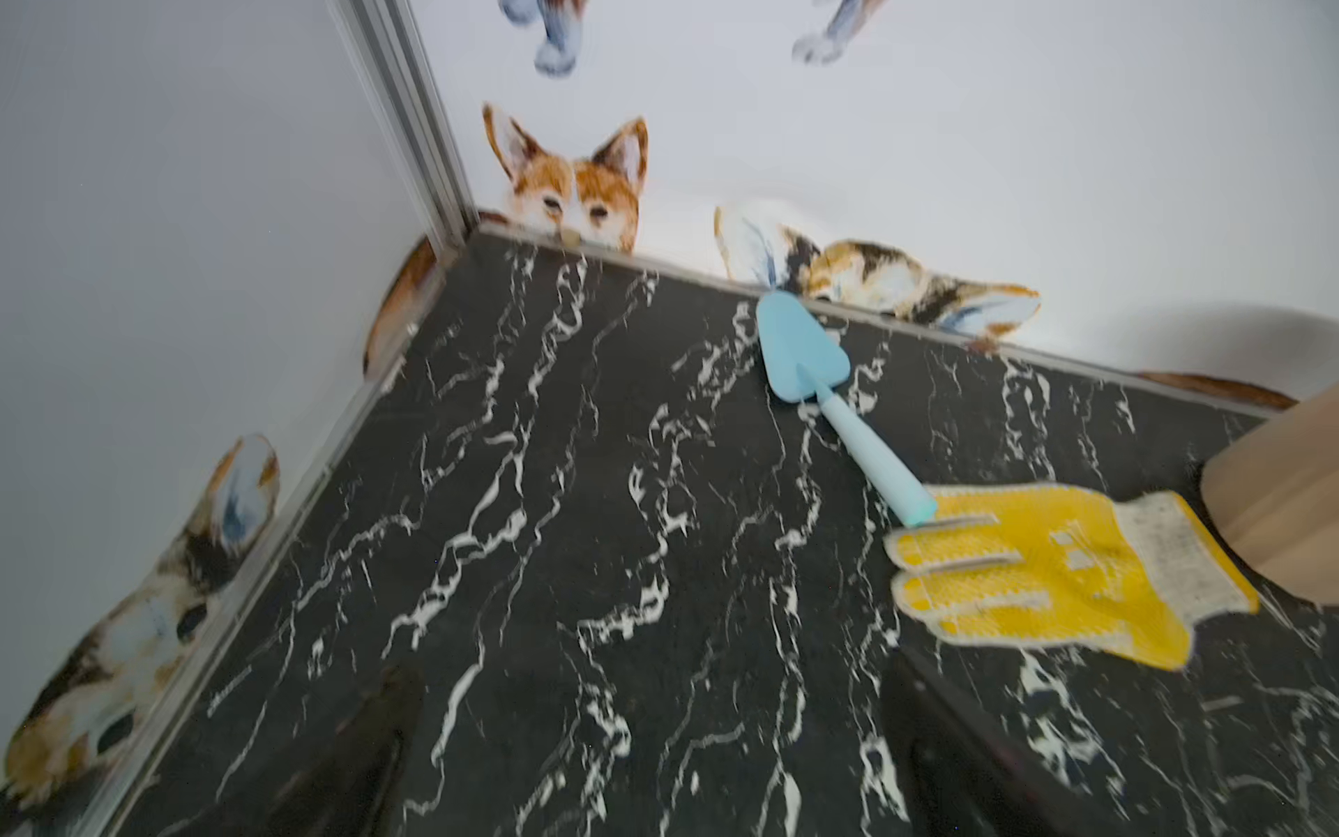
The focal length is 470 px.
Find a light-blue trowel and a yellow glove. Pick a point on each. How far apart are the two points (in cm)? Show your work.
Light-blue trowel: pixel (806, 361), depth ≈ 37.3 cm
Yellow glove: pixel (1034, 565), depth ≈ 30.1 cm
Difference in the image plane ≈ 18.0 cm
Depth difference = 37.3 - 30.1 = 7.2 cm
Distance = sqrt(difference in the image plane^2 + depth difference^2) = sqrt(18.0^2 + 7.2^2) = 19.4 cm
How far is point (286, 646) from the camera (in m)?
0.282
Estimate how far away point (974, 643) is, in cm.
29.4
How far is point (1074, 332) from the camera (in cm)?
40.8
